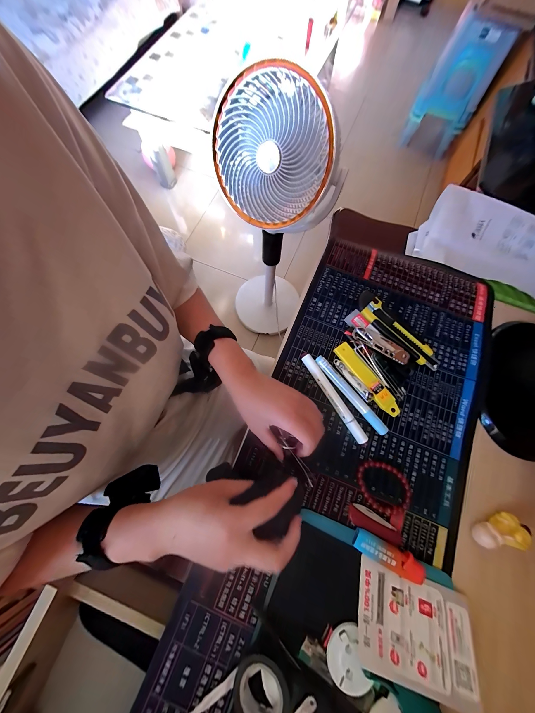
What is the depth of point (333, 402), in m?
0.326
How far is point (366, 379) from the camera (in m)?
0.334
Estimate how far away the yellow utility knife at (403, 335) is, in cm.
36.0
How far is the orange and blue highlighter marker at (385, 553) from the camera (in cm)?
27.8
